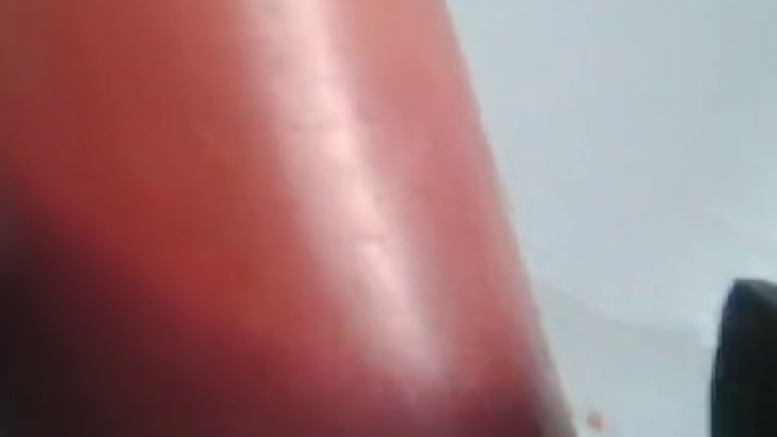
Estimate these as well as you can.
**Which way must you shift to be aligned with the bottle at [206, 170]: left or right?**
Hmm, left.

